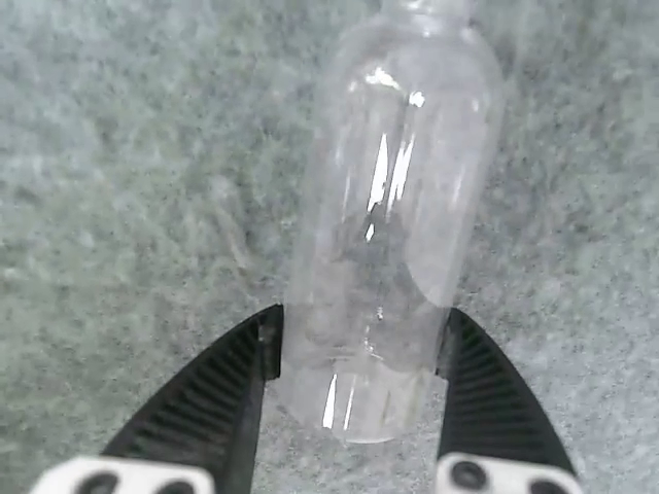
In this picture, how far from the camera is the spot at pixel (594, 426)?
Roughly 177 mm
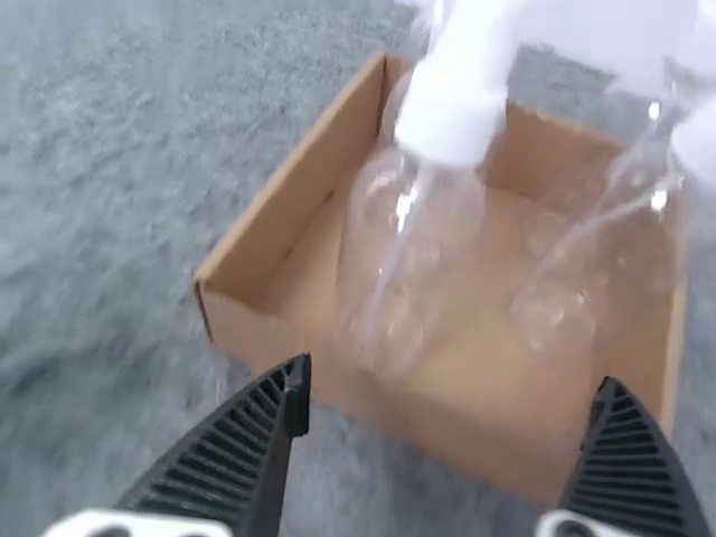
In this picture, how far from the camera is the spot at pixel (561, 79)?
Roughly 346 mm
